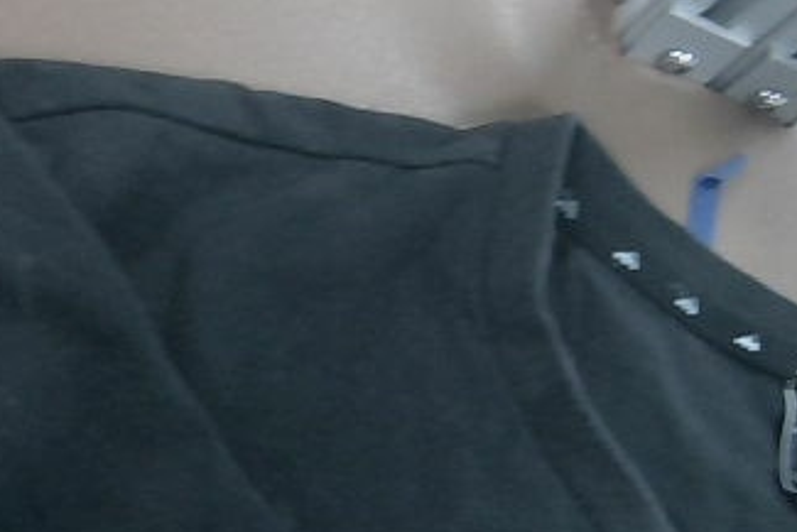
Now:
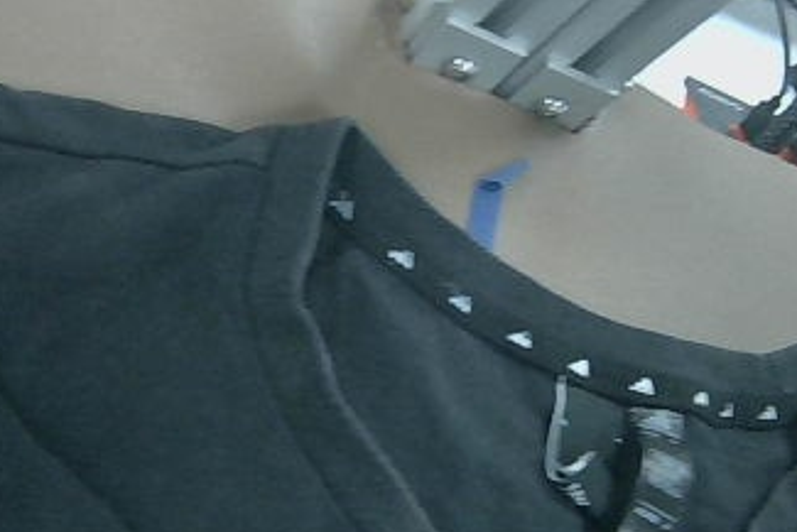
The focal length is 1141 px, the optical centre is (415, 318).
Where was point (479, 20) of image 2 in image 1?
[703, 10]
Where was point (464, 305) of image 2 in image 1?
[691, 307]
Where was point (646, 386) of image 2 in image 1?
out of view
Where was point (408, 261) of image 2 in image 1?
[633, 262]
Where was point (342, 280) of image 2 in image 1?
[570, 282]
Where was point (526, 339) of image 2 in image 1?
[754, 343]
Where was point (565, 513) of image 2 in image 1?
out of view
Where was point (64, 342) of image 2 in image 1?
[314, 347]
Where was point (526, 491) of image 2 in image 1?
[762, 502]
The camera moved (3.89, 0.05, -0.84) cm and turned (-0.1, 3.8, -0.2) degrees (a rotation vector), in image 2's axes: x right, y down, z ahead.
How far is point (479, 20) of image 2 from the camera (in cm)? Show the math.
Match in image 1: (703, 10)
Lens distortion: small
With the camera's turn undone = (703, 10) rotated by (0.1, -3.8, 0.2) degrees = (625, 13)
Shift in x = 625 − 479 = 146 px
Pixels from centre = 625 − 415 = 210 px
Depth = (focal length × move right − pixels from centre × move ahead) / shift = (1141 × 3.89 − 210 × (-0.84)) / 146 = (4438.49 − (-176.4)) / 146 = 4614.89 / 146 = 31.6 cm
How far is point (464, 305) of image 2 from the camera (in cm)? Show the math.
Match in image 1: (691, 307)
Lens distortion: small
With the camera's turn undone = (691, 307) rotated by (0.1, -3.8, 0.2) degrees = (612, 306)
Shift in x = 612 − 464 = 148 px
Pixels from centre = 612 − 415 = 197 px
Depth = (focal length × move right − pixels from centre × move ahead) / shift = (1141 × 3.89 − 197 × (-0.84)) / 148 = (4438.49 − (-165.48)) / 148 = 4603.97 / 148 = 31.1 cm
